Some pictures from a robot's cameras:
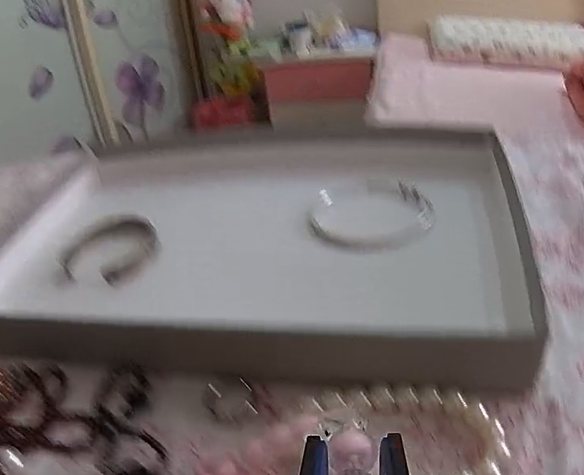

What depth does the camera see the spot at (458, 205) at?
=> 29.7 centimeters
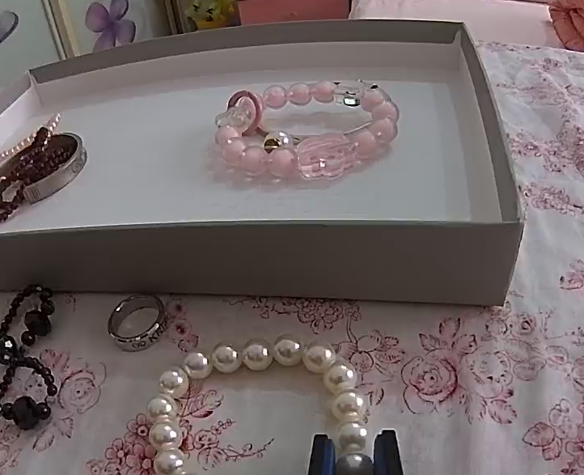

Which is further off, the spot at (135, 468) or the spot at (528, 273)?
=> the spot at (528, 273)
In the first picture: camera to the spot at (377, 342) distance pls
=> 17.3 centimeters
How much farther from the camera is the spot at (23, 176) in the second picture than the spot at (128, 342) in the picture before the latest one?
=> 4.3 centimeters
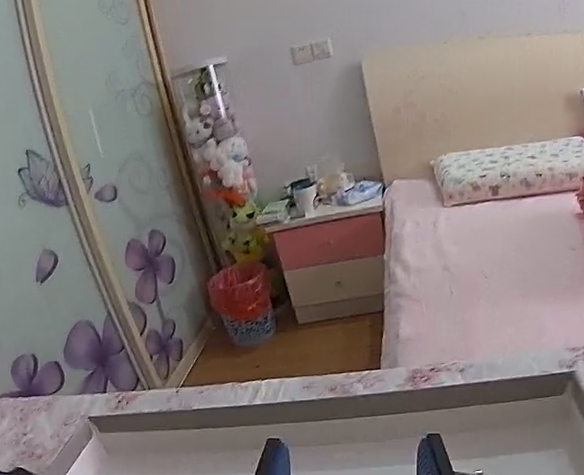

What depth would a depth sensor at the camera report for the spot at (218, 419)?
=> 29.6 centimeters
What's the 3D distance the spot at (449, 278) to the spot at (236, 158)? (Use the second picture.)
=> 11.8 centimeters
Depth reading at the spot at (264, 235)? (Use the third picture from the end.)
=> 29.7 centimeters
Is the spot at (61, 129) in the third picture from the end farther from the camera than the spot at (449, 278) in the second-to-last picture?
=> yes
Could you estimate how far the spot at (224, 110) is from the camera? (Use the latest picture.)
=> 205.0 centimeters
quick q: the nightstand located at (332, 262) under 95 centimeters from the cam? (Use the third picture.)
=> no
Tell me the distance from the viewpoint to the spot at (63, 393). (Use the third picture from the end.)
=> 21.5 centimeters
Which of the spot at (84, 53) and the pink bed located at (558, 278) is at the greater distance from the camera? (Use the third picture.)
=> the spot at (84, 53)
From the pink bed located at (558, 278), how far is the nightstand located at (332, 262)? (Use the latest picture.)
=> 105.1 centimeters
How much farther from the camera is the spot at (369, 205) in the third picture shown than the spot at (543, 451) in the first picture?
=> 173.7 centimeters
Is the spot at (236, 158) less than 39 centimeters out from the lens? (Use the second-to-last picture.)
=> yes
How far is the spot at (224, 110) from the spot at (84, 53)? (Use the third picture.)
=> 64.6 centimeters
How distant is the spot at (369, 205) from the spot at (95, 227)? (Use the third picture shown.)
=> 99.8 centimeters
